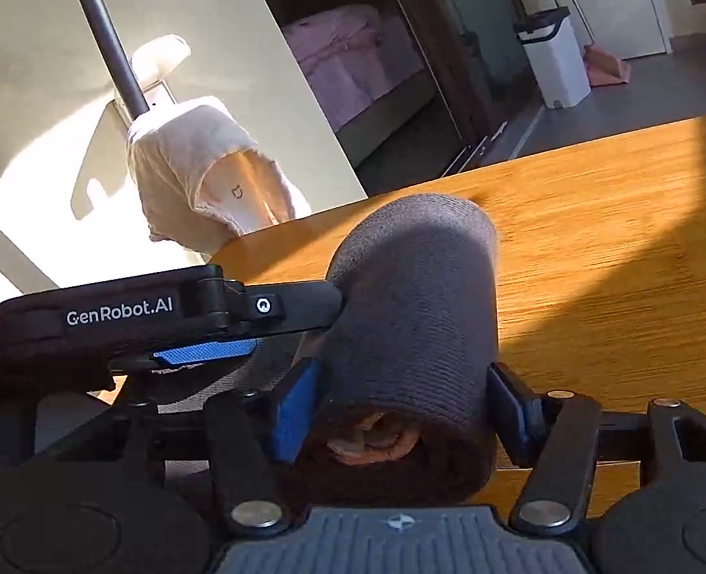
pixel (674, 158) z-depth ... 26.4 cm.
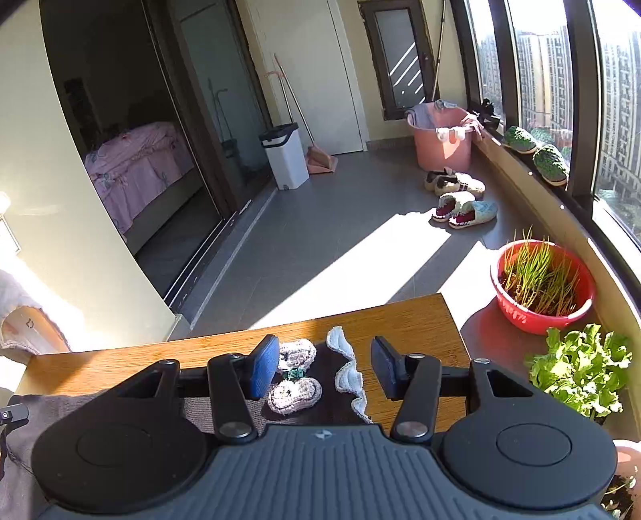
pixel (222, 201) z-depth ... 159.9 cm.
